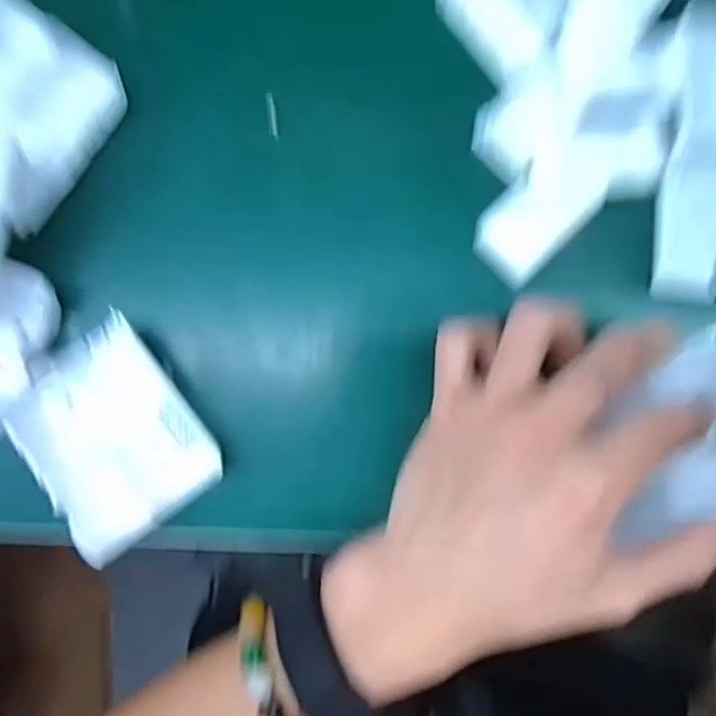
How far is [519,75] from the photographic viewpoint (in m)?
0.272

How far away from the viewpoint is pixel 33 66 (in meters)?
0.267

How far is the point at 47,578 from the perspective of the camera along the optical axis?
586 mm

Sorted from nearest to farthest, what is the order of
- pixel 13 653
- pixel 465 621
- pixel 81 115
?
pixel 465 621
pixel 81 115
pixel 13 653

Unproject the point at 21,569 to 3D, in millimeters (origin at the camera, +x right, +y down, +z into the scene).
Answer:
(-308, 194, 562)

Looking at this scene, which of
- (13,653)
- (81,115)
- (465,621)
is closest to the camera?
(465,621)

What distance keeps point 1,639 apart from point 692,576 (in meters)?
0.583

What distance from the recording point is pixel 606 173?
272mm

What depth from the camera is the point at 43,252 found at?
0.265 meters

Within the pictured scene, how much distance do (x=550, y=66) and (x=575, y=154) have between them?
3.9 cm

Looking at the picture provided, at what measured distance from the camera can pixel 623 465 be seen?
8.40 inches

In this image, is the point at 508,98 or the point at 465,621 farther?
the point at 508,98

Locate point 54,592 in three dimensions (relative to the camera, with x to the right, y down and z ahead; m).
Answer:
(-0.293, 0.225, 0.593)

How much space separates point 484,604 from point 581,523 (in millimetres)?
45

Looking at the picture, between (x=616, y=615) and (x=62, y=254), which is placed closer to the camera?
(x=616, y=615)

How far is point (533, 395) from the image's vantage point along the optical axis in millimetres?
233

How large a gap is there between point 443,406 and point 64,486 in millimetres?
164

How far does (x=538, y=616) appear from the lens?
22.6 centimetres

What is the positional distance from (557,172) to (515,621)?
182mm

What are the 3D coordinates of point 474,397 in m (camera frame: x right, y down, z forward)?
(0.045, 0.015, 0.245)

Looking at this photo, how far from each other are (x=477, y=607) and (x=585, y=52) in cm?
23.0

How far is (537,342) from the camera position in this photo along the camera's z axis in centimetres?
23.6

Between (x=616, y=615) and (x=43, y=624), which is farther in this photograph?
(x=43, y=624)
